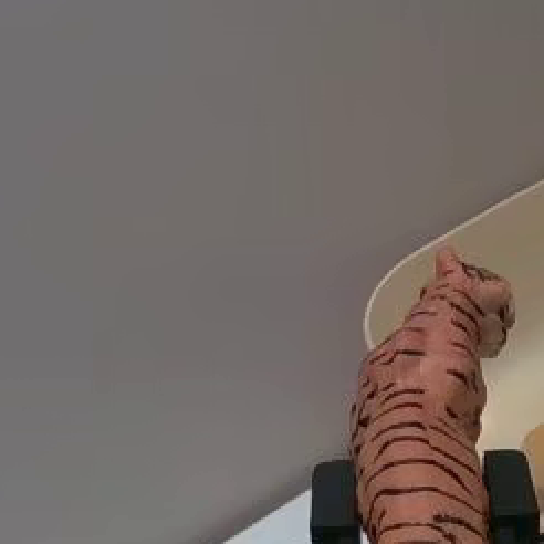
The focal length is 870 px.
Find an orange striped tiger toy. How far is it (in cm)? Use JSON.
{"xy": [423, 478], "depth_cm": 15.4}
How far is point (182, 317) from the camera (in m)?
0.308
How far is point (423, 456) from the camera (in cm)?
15.7
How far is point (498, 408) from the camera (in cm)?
36.3
